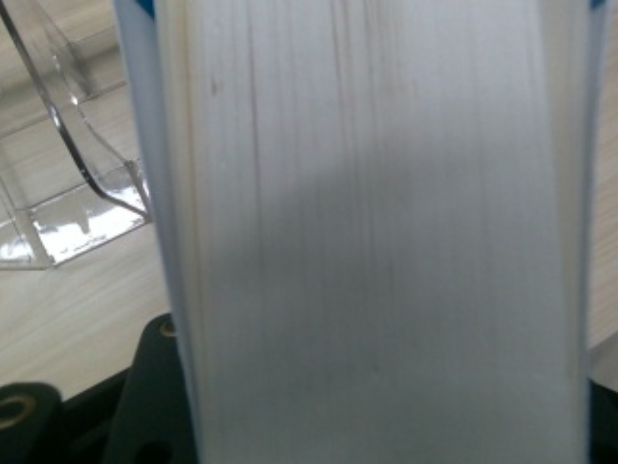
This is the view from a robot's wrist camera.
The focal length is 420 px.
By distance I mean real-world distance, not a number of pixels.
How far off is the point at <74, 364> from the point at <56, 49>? ~22 centimeters
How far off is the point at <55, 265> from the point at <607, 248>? ~43 centimeters
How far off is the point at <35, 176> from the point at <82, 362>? ~13 centimeters
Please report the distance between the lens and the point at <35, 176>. ~28 centimeters
